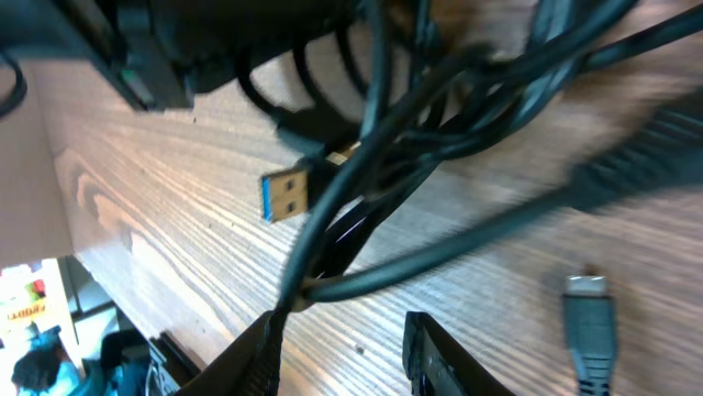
Distance from the claw tips to the plug at x=589, y=306 is estimated at 8.9 cm.
